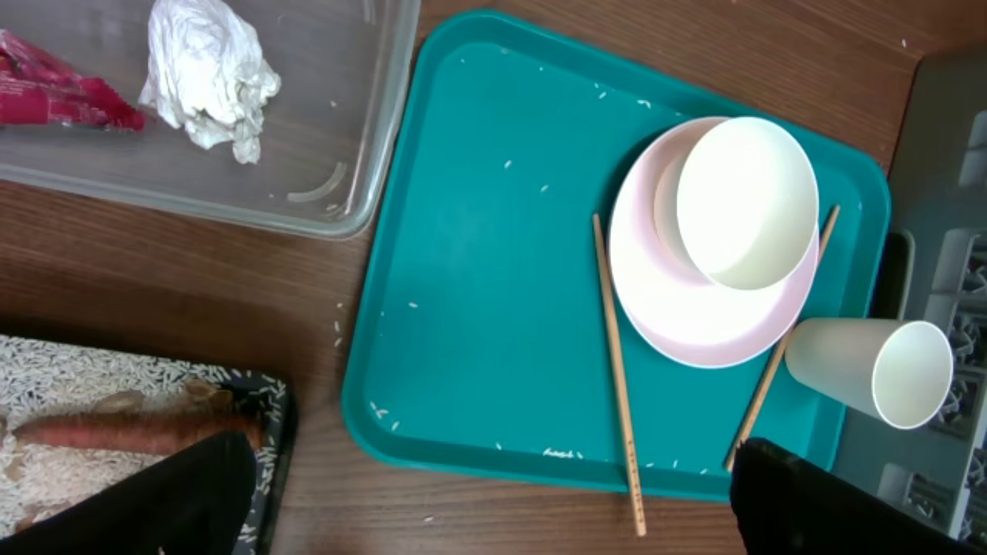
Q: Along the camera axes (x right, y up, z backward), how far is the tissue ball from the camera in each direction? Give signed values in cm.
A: (-14.7, 10.7, -25.3)
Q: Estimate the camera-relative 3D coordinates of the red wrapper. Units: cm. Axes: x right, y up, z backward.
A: (-21.9, 9.3, -24.7)
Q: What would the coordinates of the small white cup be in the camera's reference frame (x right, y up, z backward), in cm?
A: (25.7, -6.2, -33.8)
